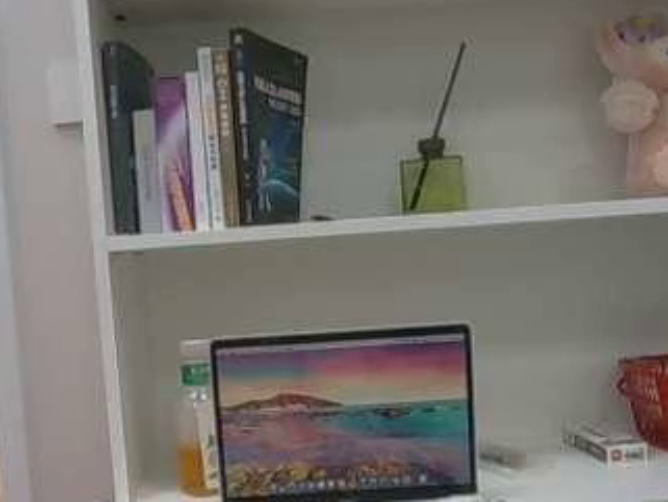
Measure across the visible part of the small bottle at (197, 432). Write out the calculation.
Physical span: about 19.7 cm
Edge pixels: (197, 340), (197, 494)
Apparent span = 494 - 340 = 154 px
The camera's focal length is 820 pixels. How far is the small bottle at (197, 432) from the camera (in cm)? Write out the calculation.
Distance = focal length * physical span / apparent span = 820 * 19.7 / 154 = 104.9 cm
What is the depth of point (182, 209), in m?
1.06
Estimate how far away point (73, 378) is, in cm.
126.6
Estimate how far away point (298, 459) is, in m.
0.93
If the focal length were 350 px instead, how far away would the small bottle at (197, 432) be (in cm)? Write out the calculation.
Distance = focal length * physical span / apparent span = 350 * 19.7 / 154 = 44.8 cm
